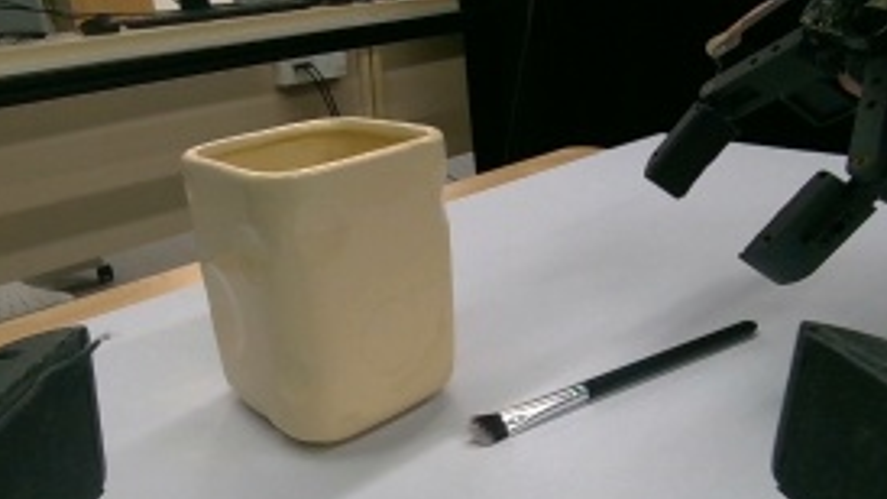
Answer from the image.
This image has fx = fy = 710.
**Say the depth of the brush. Report lengths in meters.**
0.288

**Say the depth of the cup. Report lengths in meters.**
0.239

**I'm about to grab the cup. How wide is it? Report lengths in meters.**
0.097

